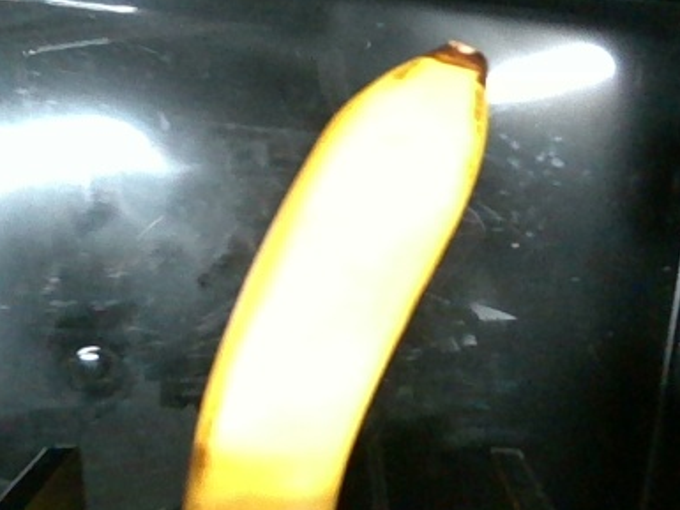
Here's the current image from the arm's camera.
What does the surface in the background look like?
It is a dark, shiny surface with scratches, smudges and bright light reflections.

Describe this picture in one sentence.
A brightly overexposed yellow banana with a dark tip is seen close up against a dark, glossy, scuffed surface.

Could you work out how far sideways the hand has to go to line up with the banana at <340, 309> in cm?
1.3 centimetres to the right

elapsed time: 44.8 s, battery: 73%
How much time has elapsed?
44.8 s

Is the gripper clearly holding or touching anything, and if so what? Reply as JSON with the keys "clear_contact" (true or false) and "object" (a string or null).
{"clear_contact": false, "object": null}

